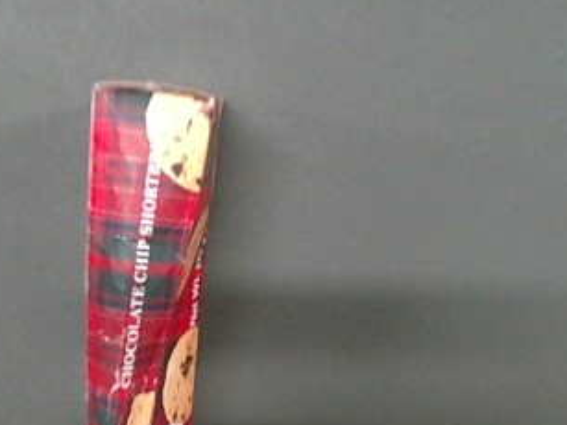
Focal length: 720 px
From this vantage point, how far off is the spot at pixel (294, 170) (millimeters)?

Roughly 327 millimeters

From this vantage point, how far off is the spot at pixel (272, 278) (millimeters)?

Roughly 332 millimeters

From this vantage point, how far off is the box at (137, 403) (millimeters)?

Roughly 244 millimeters

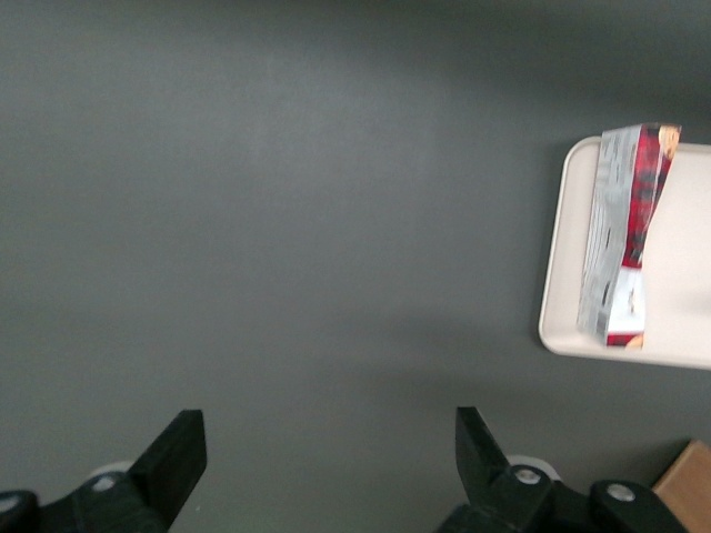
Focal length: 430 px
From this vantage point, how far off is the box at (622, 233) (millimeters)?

Roughly 470 millimeters

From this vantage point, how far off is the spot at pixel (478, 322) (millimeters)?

Roughly 555 millimeters

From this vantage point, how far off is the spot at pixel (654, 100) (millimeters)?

Roughly 503 millimeters

